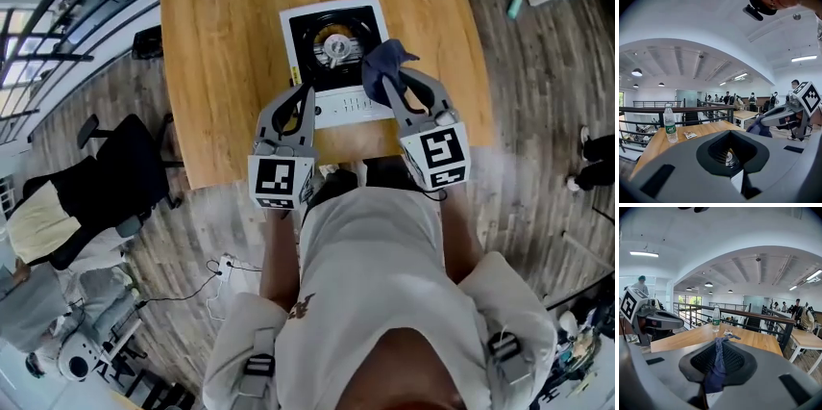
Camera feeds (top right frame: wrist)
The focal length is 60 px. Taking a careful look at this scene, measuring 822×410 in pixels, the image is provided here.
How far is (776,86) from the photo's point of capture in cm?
263.5

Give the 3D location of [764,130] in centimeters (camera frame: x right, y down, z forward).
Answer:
(14.3, 10.0, 15.5)

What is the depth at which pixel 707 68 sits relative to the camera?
4.090 metres

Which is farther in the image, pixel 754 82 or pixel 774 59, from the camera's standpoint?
pixel 754 82

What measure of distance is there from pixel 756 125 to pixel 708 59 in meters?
4.025

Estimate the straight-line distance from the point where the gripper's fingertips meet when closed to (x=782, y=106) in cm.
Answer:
18.5

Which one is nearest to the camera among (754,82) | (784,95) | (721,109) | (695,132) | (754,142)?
(754,142)

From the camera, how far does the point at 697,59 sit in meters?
2.950

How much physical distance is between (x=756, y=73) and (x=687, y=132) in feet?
8.072

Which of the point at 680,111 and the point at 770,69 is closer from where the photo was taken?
the point at 680,111

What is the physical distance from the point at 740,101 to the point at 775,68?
3498 mm

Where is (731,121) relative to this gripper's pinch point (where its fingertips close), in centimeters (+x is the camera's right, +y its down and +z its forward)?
(21.8, 38.0, 115.2)

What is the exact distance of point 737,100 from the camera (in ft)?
7.001

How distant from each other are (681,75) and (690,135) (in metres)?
5.847

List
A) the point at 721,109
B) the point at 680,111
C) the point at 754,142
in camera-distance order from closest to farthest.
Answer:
the point at 754,142 → the point at 680,111 → the point at 721,109

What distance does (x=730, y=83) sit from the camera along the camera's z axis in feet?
17.309

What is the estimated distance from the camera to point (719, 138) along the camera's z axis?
7.8cm

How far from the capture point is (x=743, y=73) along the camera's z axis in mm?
3505

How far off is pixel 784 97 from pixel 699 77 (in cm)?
666.9

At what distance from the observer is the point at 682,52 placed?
2405mm

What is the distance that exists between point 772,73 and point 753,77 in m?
1.635

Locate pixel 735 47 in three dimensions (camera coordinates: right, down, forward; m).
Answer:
(0.328, -1.392, 1.203)

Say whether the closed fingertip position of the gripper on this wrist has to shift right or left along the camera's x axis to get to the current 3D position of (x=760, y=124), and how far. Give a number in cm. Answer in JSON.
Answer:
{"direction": "right", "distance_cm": 10.3}

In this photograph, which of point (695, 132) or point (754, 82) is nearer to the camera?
point (695, 132)

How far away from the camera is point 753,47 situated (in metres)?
1.622

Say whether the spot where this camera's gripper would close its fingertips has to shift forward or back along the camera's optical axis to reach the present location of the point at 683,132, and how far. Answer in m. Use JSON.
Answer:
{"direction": "forward", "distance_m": 0.475}

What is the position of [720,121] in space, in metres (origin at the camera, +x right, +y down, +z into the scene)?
(-0.008, 0.335, 0.978)
